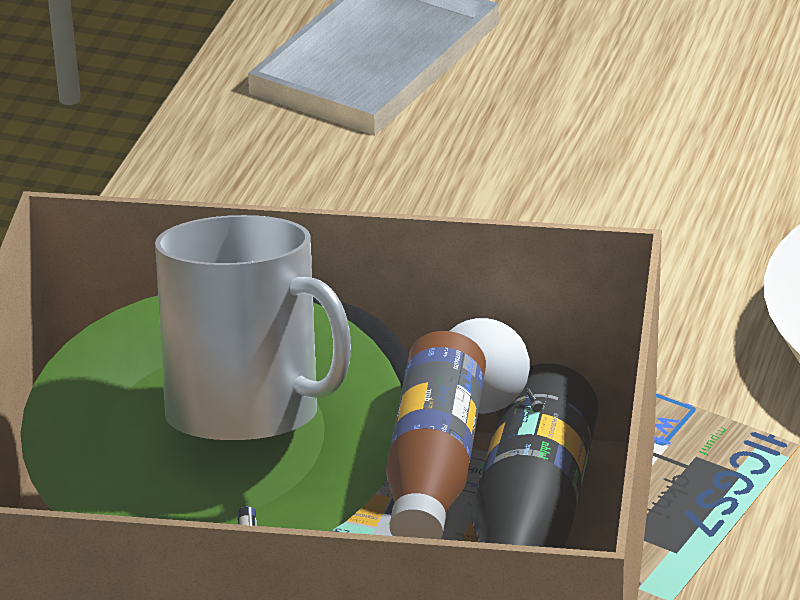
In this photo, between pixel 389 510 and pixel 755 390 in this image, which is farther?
pixel 755 390

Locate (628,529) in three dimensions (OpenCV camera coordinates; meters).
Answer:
(0.124, 0.125, 1.622)

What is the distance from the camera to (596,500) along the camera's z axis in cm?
188.0

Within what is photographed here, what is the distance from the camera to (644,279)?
1844mm

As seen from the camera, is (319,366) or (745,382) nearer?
(319,366)

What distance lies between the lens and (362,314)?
1.82m

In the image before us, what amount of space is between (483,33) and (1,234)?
1454 mm

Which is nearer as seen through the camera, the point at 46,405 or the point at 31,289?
the point at 46,405

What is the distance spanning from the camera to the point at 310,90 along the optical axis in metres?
2.24

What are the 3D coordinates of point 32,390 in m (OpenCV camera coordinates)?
(-0.219, 0.054, 1.783)

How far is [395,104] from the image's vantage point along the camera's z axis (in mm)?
2232

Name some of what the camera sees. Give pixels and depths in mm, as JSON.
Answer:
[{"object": "mug", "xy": [243, 327], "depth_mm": 1692}, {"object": "tray", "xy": [370, 57], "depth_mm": 2299}]

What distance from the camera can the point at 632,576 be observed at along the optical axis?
5.627 ft

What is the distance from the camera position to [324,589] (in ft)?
5.36

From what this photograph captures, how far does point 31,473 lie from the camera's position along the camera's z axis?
173.5 centimetres

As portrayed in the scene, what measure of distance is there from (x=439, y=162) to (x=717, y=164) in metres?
0.20

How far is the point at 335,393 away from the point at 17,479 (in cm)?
23.3

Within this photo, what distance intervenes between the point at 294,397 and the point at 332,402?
0.06 metres
